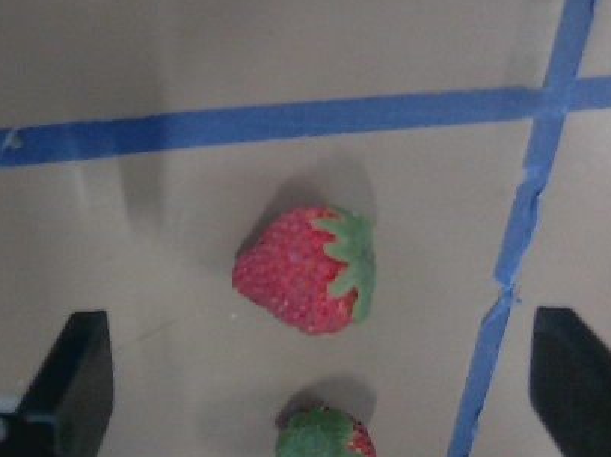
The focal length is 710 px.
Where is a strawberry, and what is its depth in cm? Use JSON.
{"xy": [308, 269], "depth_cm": 16.2}
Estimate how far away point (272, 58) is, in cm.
16.1
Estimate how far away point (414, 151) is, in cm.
18.5
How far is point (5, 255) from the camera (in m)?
0.168
